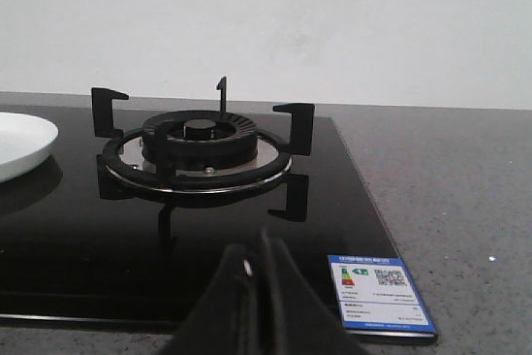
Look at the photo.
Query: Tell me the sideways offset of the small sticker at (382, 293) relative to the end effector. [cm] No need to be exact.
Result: Right: 7 centimeters
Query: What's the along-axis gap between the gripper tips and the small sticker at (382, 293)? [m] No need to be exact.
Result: 0.12 meters
